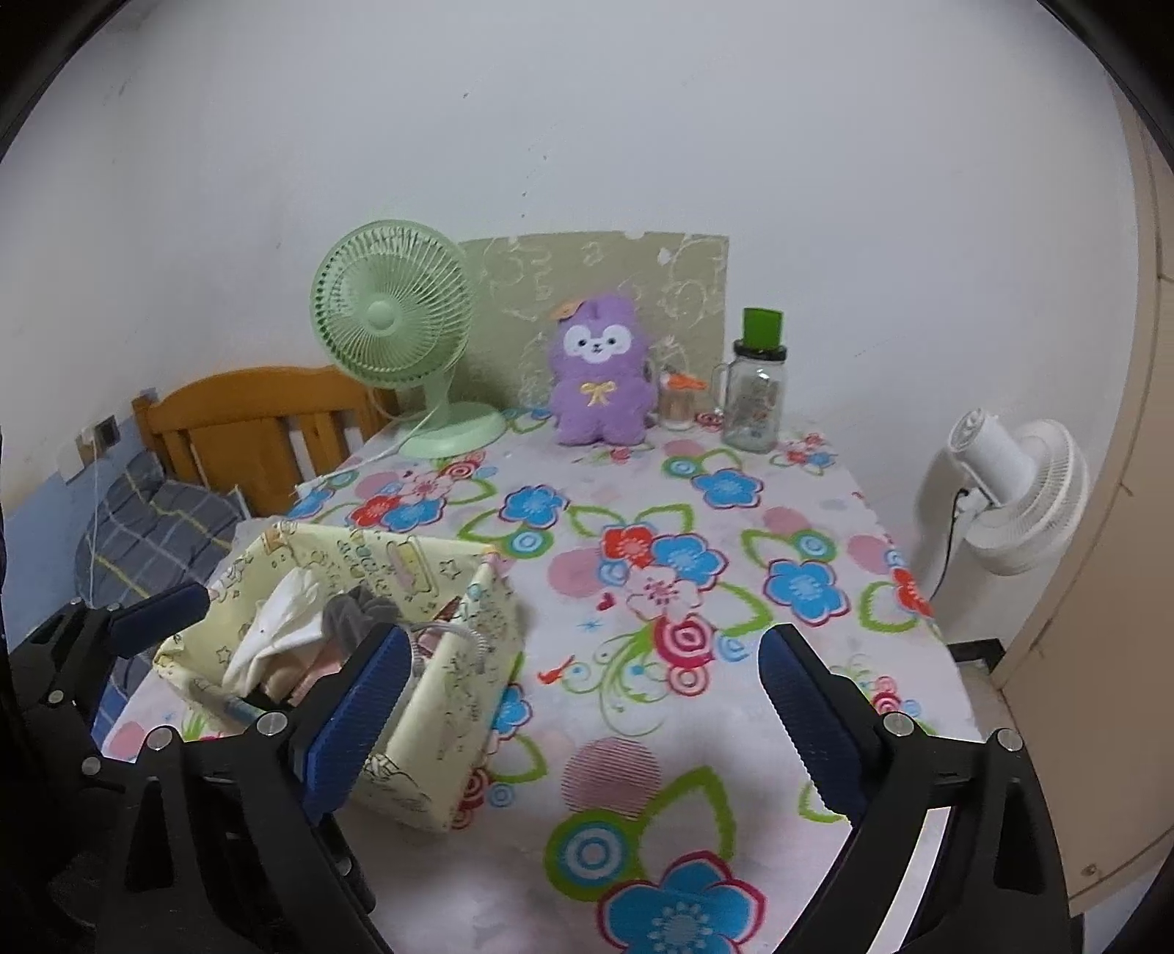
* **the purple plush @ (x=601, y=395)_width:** 12 cm
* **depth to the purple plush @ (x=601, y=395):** 57 cm
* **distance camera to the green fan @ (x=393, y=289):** 44 cm
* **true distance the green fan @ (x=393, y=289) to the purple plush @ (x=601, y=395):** 29 cm
